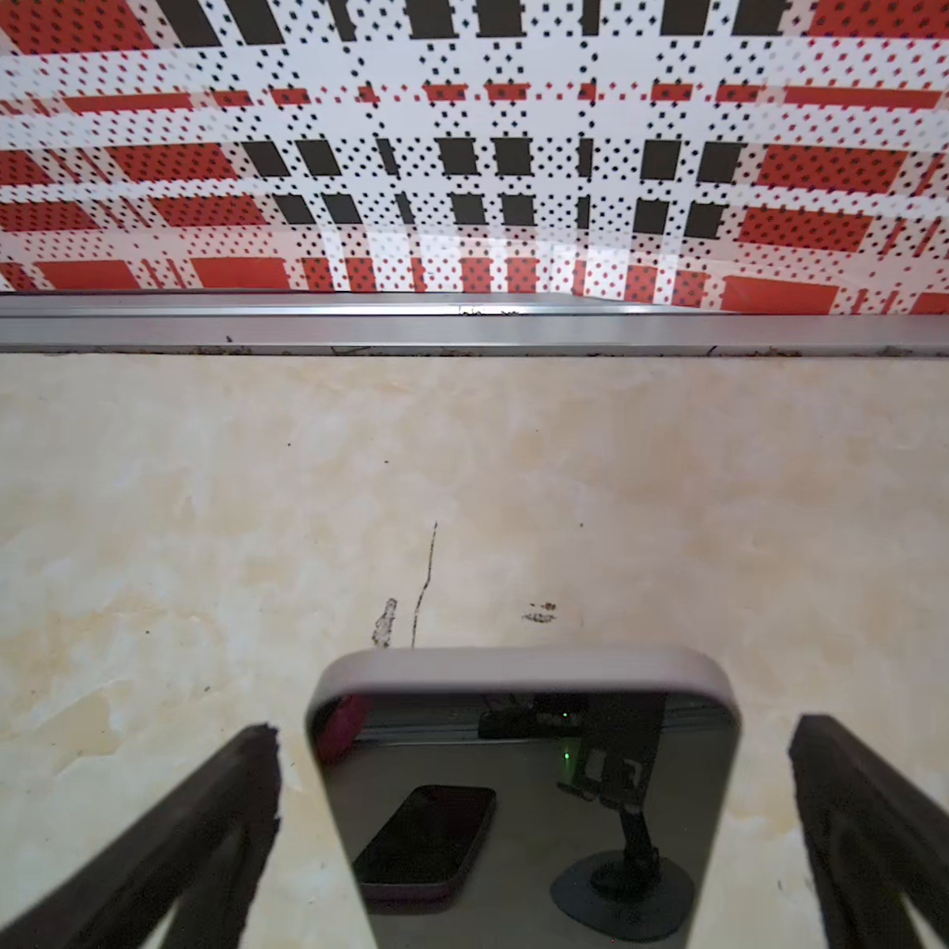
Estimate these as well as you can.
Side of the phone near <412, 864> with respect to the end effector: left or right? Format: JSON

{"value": "left"}

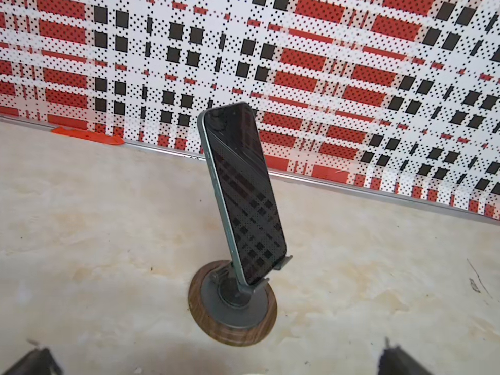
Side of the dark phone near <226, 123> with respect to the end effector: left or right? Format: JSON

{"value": "right"}

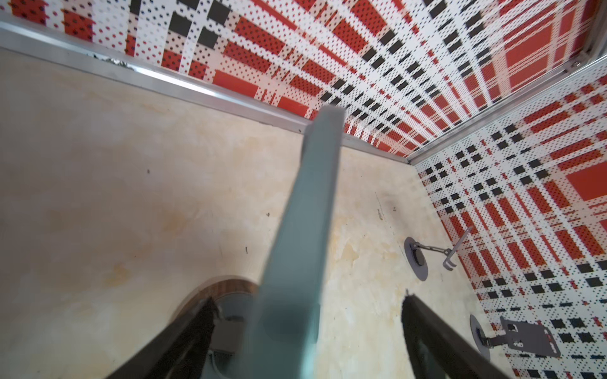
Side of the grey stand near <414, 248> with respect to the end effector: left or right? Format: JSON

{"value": "right"}

